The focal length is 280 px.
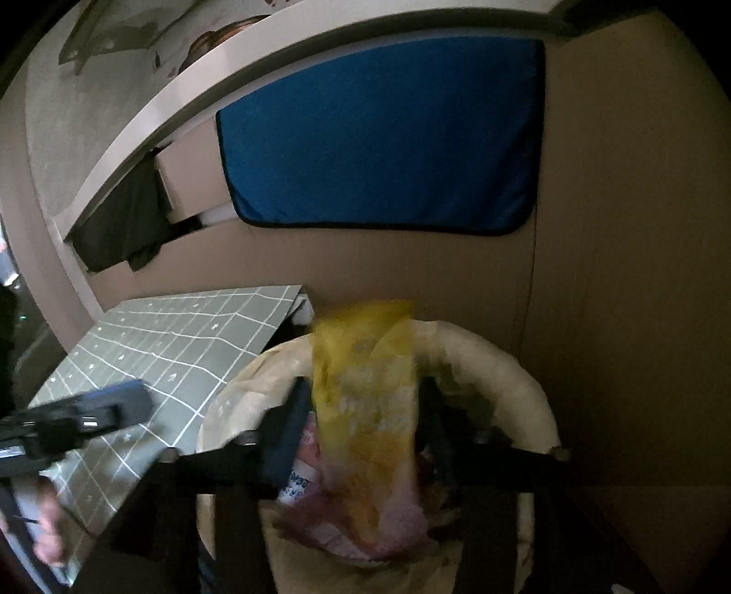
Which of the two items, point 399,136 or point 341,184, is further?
point 341,184

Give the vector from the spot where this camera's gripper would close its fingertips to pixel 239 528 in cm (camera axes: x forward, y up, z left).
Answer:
(-8.3, -1.5, 3.0)

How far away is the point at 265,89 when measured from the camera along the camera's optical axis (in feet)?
0.753

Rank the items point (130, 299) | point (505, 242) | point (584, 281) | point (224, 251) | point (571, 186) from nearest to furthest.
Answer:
point (571, 186) → point (584, 281) → point (505, 242) → point (224, 251) → point (130, 299)

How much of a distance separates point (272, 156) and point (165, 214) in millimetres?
247

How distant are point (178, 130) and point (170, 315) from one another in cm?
31.4

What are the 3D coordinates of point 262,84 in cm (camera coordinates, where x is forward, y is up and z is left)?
(23.6, 26.4, 11.8)

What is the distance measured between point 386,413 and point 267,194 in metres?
0.298

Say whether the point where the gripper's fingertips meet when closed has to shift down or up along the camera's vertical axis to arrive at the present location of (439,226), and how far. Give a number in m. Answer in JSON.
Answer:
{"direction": "up", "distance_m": 0.125}

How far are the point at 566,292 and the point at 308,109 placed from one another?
13.56 inches

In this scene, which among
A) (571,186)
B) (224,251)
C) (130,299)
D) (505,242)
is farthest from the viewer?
(130,299)

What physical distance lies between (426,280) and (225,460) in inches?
11.97

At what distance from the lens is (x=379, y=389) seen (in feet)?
0.365

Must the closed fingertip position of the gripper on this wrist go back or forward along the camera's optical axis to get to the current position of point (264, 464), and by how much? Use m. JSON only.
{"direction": "back", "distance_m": 0.060}

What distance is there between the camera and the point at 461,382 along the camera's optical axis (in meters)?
0.204

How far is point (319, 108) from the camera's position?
0.235 meters

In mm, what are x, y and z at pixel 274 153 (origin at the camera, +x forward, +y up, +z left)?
(275, 178, 101)

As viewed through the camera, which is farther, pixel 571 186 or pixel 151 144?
pixel 151 144

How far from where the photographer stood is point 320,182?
287mm

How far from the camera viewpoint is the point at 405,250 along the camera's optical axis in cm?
32.1

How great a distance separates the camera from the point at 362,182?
276 mm

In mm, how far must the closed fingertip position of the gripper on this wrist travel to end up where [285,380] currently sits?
97

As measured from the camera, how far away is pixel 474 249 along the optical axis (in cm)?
29.4

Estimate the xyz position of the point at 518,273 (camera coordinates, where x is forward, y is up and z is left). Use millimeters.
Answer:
(293, 42, -183)

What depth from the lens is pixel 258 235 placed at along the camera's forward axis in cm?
36.2

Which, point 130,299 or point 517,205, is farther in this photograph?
point 130,299

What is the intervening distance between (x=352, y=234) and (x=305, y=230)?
2.43 inches
